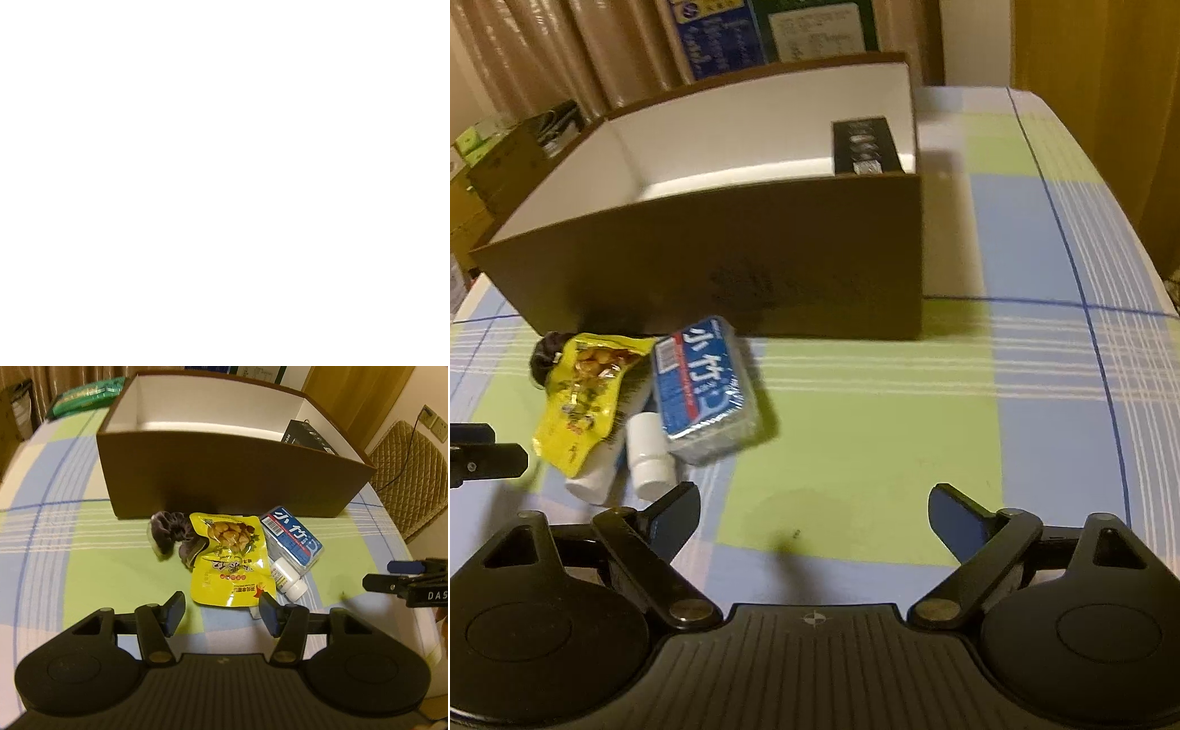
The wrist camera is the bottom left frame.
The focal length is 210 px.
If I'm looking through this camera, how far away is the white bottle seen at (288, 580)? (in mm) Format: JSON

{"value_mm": 218}

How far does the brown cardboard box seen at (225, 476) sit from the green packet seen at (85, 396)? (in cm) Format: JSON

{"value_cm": 43.1}

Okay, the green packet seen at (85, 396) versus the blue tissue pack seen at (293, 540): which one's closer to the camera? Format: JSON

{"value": "blue tissue pack"}

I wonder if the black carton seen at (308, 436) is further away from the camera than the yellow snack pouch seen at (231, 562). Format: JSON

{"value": true}

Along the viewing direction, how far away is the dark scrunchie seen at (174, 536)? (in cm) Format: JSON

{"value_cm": 22.5}

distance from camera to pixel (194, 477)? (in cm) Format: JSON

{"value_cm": 20.3}

